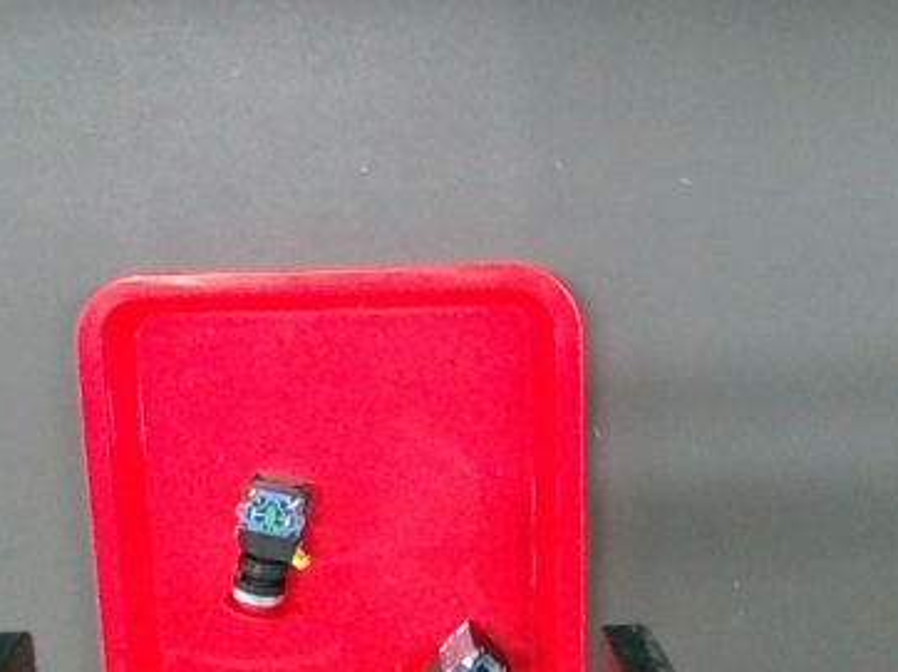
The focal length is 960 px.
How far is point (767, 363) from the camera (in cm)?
51.1
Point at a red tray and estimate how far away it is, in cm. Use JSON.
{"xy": [410, 390], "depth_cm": 52.9}
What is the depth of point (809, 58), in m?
0.489
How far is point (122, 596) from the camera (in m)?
0.538
